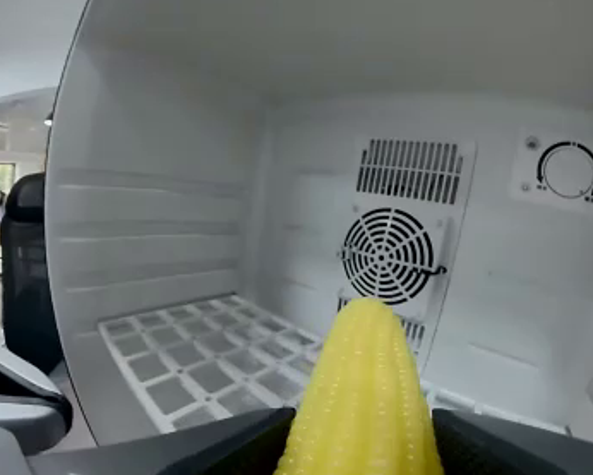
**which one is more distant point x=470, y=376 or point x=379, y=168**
point x=379, y=168

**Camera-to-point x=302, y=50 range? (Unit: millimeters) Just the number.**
174

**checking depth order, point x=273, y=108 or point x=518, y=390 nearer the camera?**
point x=518, y=390

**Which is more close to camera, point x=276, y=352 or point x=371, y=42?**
point x=371, y=42

